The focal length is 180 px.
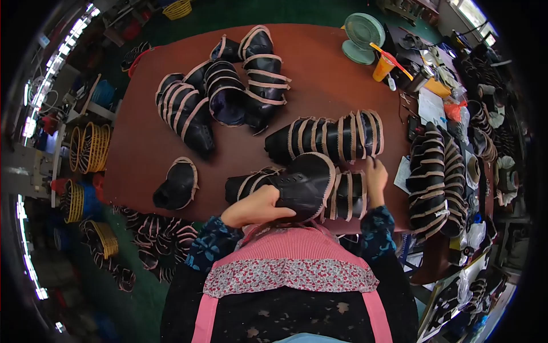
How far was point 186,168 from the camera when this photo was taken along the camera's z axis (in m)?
0.702

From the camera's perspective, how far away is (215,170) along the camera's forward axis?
712mm

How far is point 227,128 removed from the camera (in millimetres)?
734

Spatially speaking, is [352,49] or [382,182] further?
[352,49]

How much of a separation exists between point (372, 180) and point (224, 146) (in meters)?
0.581

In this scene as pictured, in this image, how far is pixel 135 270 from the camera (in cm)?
141.7

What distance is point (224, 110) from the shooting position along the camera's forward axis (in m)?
0.726

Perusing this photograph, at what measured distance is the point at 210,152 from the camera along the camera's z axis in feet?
2.342

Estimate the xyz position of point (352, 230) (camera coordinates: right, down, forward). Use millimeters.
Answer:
(366, 230, 688)

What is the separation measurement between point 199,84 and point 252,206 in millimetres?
668

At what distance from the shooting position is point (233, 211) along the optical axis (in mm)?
337

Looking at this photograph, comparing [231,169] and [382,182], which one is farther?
[231,169]

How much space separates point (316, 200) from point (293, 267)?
0.205 metres

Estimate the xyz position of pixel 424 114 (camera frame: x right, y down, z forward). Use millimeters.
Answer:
(836, -342, 619)

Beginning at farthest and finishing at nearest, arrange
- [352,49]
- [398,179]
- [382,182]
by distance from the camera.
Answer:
1. [352,49]
2. [398,179]
3. [382,182]

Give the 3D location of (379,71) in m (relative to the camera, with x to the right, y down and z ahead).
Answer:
(0.557, -0.539, 0.628)

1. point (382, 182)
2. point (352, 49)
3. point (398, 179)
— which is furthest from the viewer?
point (352, 49)

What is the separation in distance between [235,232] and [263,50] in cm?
76.6

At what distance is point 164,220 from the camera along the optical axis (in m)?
1.214

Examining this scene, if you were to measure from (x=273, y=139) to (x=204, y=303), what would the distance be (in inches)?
21.96

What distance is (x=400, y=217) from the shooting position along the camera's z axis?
2.072 feet

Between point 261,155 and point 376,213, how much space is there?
1.587 ft
